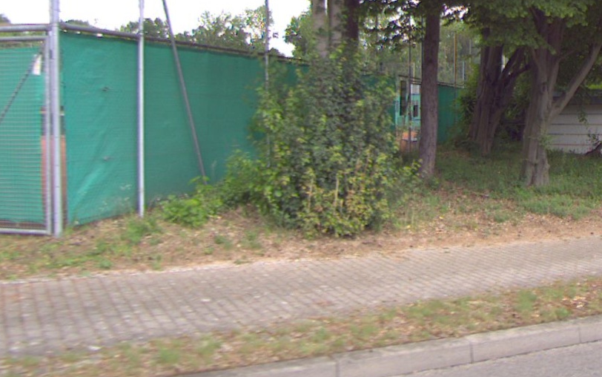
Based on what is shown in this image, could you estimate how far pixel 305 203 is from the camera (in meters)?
8.13

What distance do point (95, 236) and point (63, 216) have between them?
2.34 m

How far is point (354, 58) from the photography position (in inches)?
326

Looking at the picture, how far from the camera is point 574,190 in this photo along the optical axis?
1181 centimetres

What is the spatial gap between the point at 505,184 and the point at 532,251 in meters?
4.30

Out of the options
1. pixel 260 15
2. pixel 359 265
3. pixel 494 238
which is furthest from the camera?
pixel 260 15

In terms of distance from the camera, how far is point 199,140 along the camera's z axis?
10.8 metres

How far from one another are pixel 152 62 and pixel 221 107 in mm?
1776

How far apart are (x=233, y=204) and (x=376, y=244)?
1.82 metres

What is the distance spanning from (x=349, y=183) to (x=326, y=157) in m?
0.52

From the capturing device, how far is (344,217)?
8.25 meters

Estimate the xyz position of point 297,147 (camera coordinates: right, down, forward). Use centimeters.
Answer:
(-2, -43, 803)

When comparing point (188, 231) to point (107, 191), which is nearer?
point (188, 231)

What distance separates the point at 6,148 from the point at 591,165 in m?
12.2

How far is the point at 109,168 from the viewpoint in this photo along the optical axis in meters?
9.03

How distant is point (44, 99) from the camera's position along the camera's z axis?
798 cm

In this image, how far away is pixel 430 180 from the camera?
11.7 metres

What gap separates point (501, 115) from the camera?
2235 cm

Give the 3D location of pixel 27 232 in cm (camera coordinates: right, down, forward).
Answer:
(-274, 41, 819)

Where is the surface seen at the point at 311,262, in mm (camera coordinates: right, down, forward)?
(123, 689, 7305)

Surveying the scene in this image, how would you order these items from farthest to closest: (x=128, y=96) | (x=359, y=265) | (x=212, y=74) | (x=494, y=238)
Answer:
(x=212, y=74) > (x=128, y=96) > (x=494, y=238) > (x=359, y=265)

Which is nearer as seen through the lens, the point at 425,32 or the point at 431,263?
the point at 431,263

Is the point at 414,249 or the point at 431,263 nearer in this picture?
the point at 431,263
